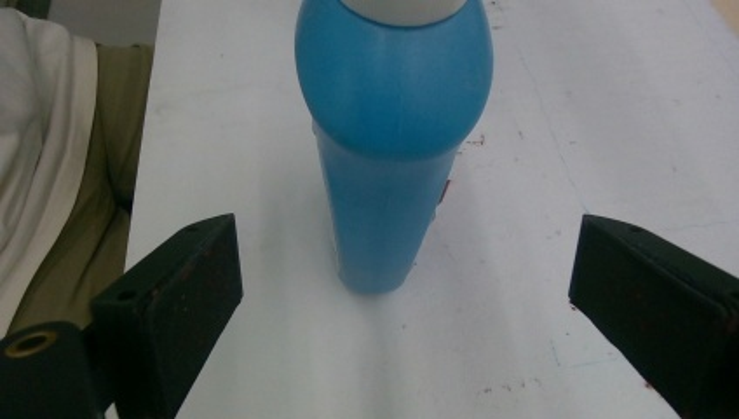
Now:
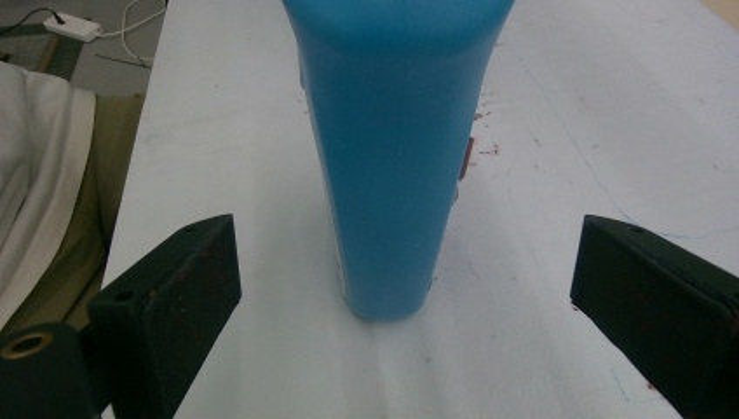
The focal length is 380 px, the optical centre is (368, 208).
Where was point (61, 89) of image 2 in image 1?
[62, 39]
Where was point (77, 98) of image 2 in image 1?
[78, 48]
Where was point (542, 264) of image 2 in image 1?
[509, 251]
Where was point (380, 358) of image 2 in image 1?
[365, 323]
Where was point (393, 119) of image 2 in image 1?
[383, 184]
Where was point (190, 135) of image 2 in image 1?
[198, 107]
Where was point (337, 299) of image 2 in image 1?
[331, 271]
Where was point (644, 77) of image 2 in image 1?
[631, 73]
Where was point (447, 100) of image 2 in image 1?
[424, 174]
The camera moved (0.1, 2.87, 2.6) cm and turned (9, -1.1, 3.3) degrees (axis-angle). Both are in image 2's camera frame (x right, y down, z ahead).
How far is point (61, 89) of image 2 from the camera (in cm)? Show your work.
Same point in image 1: (62, 39)
Lens distortion: small
Corrected for the turn = (62, 39) rotated by (-9, 1.1, -3.3) degrees = (82, 124)
Parallax in y = 124 - 89 = 35 px
Pixels from centre = 124 - 208 = -84 px
Depth = (focal length * move down - pixels from centre * move ahead) / parallax = (380 * 2.87 - (-84) * 2.6) / 35 = (1090.6 - (-218.4)) / 35 = 1309 / 35 = 37.4 cm
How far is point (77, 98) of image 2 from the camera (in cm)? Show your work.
Same point in image 1: (78, 48)
Lens distortion: small
Corrected for the turn = (78, 48) rotated by (-9, 1.1, -3.3) degrees = (96, 131)
Parallax in y = 131 - 98 = 33 px
Pixels from centre = 131 - 208 = -77 px
Depth = (focal length * move down - pixels from centre * move ahead) / parallax = (380 * 2.87 - (-77) * 2.6) / 33 = (1090.6 - (-200.2)) / 33 = 1290.8 / 33 = 39.1 cm
